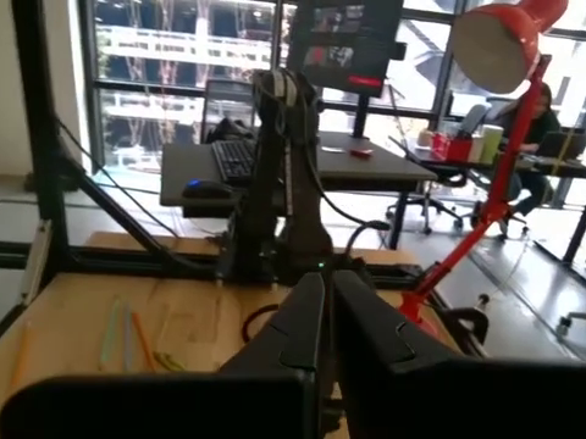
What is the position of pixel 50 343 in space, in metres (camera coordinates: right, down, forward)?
(-0.356, 0.182, 0.566)

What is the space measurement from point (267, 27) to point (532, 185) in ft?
7.967

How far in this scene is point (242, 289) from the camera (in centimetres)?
76.2

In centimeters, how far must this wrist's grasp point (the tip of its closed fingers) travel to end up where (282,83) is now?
49.5

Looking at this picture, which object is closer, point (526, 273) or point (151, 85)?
point (526, 273)

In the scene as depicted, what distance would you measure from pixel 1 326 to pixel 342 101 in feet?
10.794

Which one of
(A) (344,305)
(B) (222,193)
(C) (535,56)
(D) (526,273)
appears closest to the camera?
(A) (344,305)

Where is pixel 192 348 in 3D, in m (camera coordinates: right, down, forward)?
(-0.153, 0.195, 0.594)

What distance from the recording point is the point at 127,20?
127.99 inches

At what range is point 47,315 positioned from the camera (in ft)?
2.047

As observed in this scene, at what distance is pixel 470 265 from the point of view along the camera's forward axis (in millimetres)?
2936

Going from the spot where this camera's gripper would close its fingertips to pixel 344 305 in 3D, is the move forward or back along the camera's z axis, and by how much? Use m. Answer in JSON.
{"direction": "back", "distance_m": 0.027}

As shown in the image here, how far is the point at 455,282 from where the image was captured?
2.680 metres

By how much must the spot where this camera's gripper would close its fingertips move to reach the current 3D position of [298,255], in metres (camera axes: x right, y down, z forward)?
(-0.002, 0.026, 0.382)

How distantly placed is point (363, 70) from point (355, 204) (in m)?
2.390

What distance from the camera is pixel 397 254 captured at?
95.0 centimetres

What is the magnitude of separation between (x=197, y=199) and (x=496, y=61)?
704 millimetres

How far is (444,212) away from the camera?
3.688 metres

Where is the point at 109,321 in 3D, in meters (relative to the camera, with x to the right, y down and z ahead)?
(-0.296, 0.164, 0.626)

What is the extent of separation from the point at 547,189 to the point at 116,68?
354.6cm

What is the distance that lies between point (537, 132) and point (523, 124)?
8.401 feet

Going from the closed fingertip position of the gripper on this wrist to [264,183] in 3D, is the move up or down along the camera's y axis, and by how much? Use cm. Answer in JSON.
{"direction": "up", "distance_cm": 8.0}

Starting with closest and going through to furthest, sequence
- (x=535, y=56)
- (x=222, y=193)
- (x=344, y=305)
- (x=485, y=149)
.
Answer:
(x=344, y=305) → (x=535, y=56) → (x=222, y=193) → (x=485, y=149)

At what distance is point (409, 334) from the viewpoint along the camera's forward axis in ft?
0.223

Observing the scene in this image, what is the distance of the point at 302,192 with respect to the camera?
50.2cm

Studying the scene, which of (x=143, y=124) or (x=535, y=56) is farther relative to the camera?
(x=143, y=124)

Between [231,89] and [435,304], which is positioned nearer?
[435,304]
